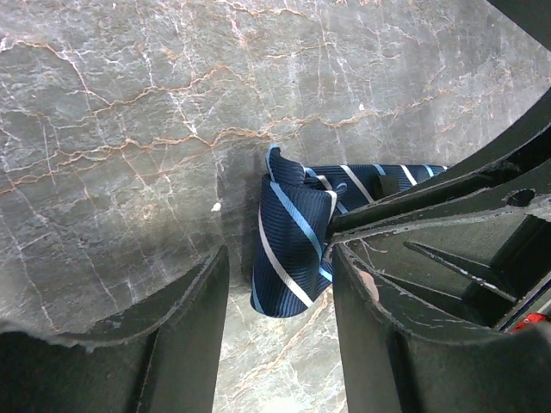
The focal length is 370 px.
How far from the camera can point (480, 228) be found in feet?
0.489

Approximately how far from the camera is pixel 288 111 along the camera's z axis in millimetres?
178

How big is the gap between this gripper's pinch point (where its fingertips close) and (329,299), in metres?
0.065

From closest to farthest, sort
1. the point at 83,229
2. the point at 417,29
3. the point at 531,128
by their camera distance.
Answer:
the point at 83,229, the point at 531,128, the point at 417,29

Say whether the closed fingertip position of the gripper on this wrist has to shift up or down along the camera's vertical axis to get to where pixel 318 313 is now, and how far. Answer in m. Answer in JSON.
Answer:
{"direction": "down", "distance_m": 0.038}

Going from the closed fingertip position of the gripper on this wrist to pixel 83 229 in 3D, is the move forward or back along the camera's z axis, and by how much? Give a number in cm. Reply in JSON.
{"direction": "back", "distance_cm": 2.2}

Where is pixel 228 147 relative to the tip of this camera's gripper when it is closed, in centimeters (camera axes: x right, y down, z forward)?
(-2.1, -4.4, 1.0)

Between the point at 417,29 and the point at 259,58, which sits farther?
the point at 417,29

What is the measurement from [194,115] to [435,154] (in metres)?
0.180

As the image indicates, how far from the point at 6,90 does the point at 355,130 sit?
157mm

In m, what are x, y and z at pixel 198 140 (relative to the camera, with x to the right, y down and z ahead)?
(-0.031, -0.027, 0.151)

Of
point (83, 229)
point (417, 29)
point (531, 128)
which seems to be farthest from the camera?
point (417, 29)

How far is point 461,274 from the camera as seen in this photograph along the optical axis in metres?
0.156

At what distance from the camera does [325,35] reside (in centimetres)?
19.1

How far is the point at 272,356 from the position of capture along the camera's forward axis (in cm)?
17.8

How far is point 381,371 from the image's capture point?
2.83 inches

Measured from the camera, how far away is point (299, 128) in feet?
0.598

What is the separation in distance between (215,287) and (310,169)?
8.8 cm

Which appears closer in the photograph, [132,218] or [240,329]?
[132,218]

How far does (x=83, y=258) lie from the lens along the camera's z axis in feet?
0.418

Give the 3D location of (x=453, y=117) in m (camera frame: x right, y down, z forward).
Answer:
(0.131, -0.066, 0.271)

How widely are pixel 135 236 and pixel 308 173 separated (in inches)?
3.25

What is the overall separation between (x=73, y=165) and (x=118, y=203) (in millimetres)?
19

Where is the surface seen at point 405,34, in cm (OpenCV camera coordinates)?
(8.2, -10.8, 23.2)

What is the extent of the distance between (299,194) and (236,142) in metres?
0.037

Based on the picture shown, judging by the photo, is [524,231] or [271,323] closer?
[524,231]

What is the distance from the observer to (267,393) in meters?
0.177
